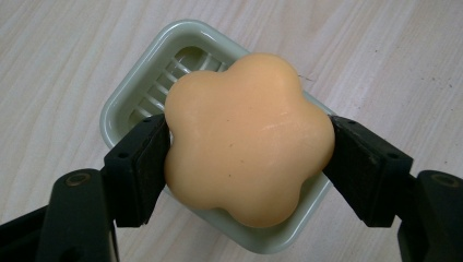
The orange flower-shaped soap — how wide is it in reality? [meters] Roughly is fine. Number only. 0.06
